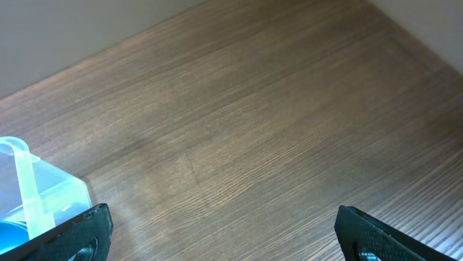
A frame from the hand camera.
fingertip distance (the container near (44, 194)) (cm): 26.5
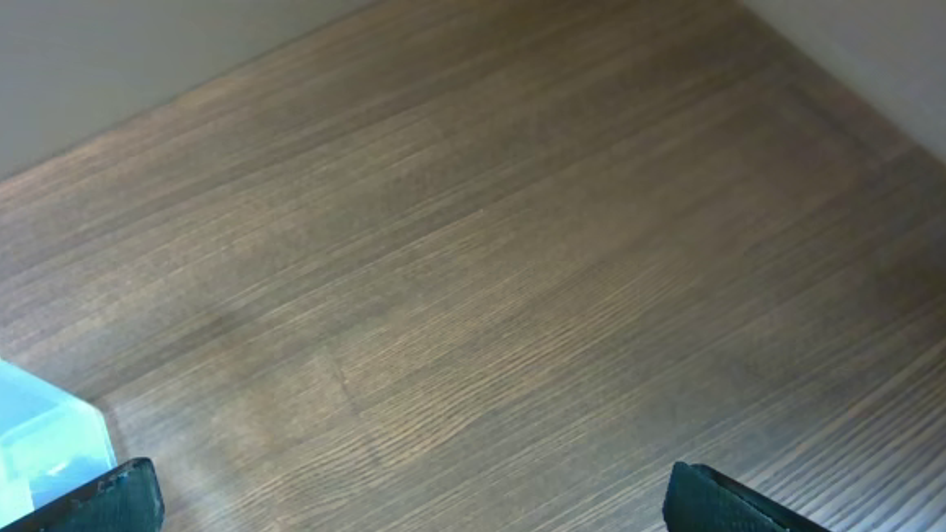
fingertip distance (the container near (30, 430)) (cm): 30.0
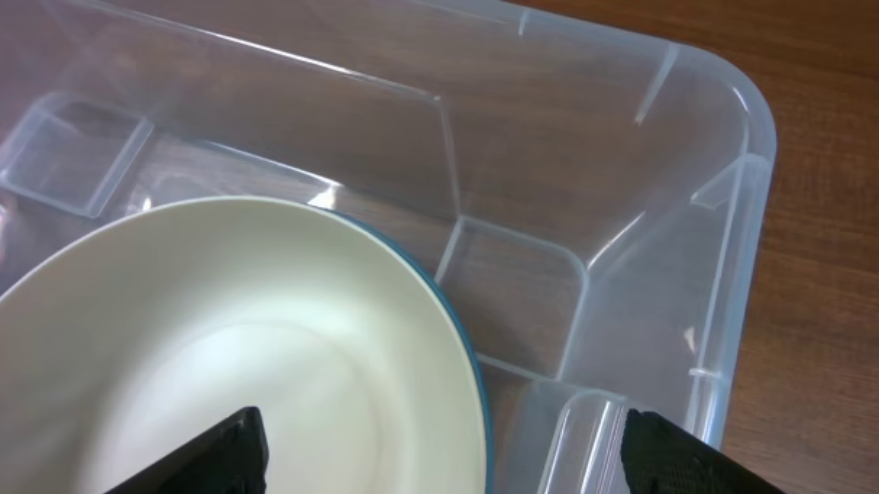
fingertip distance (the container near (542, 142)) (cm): 15.3
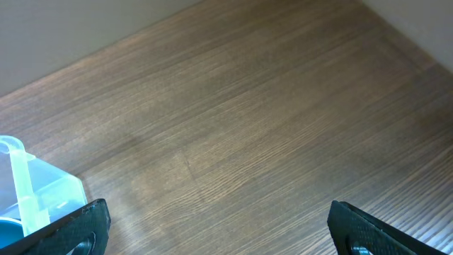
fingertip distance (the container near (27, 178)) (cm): 24.8
